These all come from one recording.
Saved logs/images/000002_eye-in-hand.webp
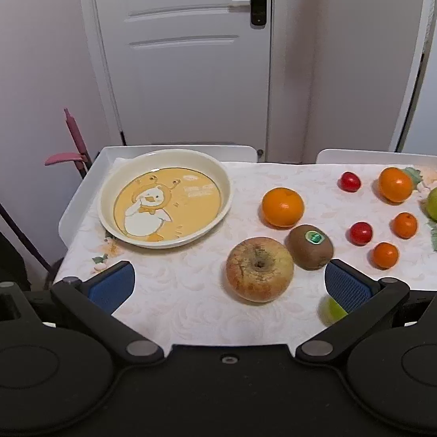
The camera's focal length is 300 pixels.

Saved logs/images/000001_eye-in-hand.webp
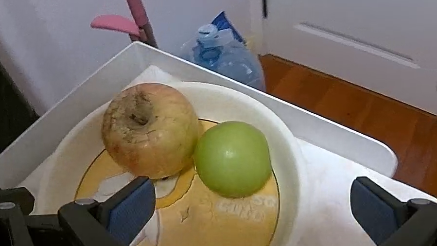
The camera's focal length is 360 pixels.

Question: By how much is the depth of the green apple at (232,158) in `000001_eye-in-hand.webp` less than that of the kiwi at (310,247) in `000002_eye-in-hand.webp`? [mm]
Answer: 98

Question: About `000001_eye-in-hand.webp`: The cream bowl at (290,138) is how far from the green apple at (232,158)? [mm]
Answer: 48

